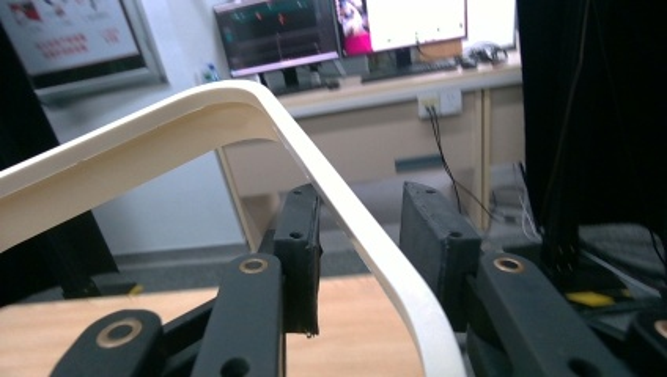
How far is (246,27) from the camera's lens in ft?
5.552

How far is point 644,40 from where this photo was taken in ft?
2.820

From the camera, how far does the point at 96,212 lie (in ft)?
5.774

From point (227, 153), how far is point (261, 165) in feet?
0.552

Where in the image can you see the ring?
[235,124]

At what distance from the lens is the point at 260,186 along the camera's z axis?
5.356 feet

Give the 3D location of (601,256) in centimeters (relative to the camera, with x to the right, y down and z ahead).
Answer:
(102.0, 26.1, 128.4)

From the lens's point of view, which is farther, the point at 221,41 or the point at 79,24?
the point at 221,41

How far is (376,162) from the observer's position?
59.33 inches

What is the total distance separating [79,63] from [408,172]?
57.31 inches

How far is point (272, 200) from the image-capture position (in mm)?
2117

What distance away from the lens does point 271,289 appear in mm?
60

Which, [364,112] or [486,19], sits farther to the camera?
[486,19]

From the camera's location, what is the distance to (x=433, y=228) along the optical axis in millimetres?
80

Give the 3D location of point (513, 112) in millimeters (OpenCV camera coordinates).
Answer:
(712, -299, 1337)

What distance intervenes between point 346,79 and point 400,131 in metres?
0.463

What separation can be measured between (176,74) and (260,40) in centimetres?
49.2

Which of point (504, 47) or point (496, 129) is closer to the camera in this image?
point (496, 129)
